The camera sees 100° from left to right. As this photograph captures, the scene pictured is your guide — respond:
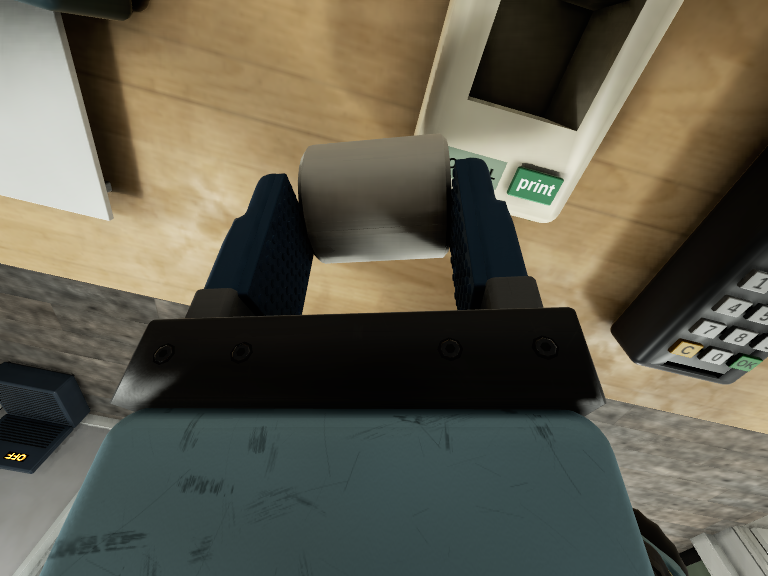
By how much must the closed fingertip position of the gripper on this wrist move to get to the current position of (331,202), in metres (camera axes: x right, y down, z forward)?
(-0.016, 0.000, -0.005)

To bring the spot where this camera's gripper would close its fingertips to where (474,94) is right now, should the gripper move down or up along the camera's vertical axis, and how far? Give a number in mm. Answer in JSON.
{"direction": "up", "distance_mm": 108}

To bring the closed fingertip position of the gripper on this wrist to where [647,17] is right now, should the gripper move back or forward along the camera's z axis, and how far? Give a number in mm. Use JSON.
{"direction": "forward", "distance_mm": 33}

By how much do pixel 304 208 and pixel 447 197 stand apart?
54 mm

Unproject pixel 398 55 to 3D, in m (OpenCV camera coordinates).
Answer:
(0.011, -0.170, 0.237)

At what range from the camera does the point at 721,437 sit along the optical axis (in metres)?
1.883

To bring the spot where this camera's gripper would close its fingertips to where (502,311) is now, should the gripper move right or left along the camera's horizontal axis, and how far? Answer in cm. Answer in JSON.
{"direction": "right", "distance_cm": 2.8}

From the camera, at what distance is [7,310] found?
1696 mm

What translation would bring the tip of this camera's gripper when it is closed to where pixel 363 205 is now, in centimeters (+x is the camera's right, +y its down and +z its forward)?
(-0.4, 0.1, -0.6)

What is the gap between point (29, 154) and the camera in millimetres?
268

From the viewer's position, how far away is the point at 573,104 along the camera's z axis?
0.202 m

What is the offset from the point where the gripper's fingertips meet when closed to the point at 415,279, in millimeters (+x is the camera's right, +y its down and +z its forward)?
(37, 23, 219)

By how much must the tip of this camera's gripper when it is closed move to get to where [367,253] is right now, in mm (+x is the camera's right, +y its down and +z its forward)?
(-4, 17, 8)

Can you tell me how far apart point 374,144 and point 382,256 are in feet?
0.146

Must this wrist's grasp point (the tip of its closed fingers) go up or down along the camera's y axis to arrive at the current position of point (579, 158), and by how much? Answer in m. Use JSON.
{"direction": "up", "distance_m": 0.048}

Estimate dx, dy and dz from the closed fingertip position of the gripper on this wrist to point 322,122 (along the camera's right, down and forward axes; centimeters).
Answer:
(-4.7, -10.4, 13.9)

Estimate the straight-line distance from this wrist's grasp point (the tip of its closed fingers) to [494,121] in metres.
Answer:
0.115

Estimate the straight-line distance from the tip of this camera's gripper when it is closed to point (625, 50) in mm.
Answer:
163

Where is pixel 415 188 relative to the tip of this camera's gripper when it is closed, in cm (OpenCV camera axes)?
(1.5, -0.4, -0.9)
